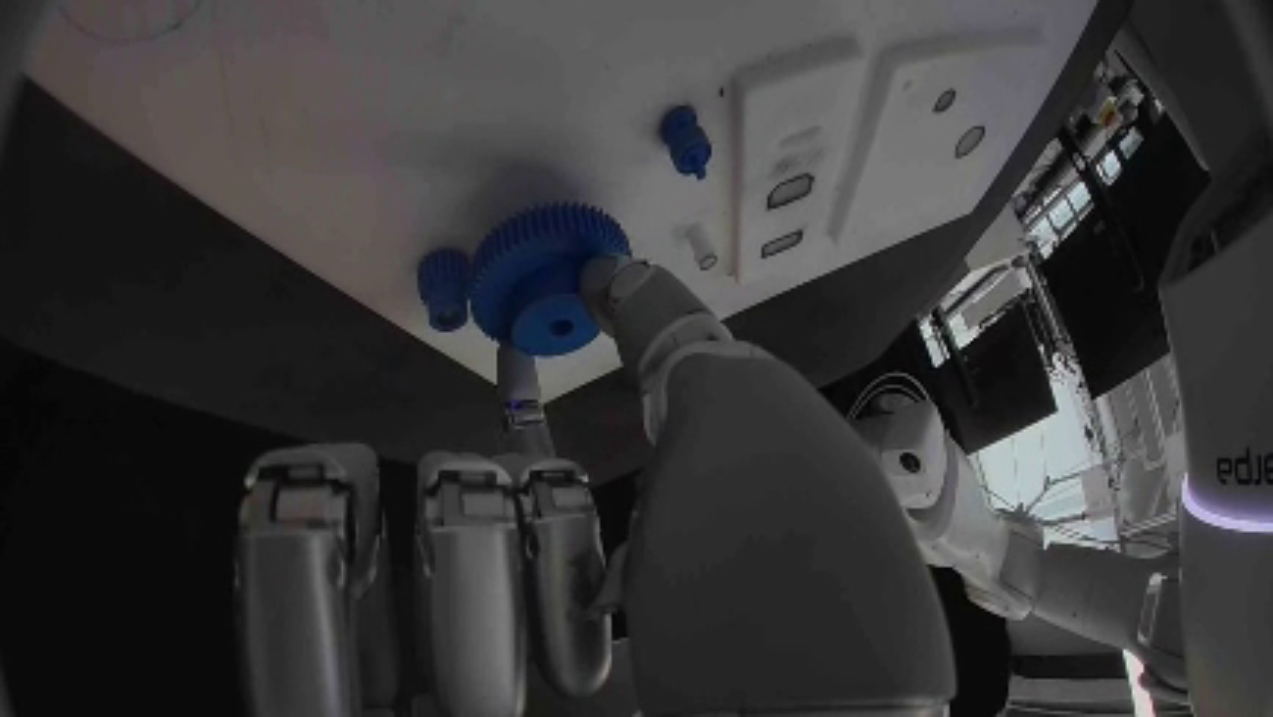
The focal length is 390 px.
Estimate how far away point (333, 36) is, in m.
0.06
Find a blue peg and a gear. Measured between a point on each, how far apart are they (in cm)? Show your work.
Blue peg: at (683, 139), depth: about 11.9 cm
Gear: at (542, 268), depth: about 13.6 cm
Offset across the image: about 5.8 cm
Depth offset = 13.6 - 11.9 = 1.7 cm
Distance = sqrt(offset across the image^2 + depth offset^2) = sqrt(5.8^2 + 1.7^2) = 6.0 cm
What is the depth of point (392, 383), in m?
0.21
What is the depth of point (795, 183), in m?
0.16
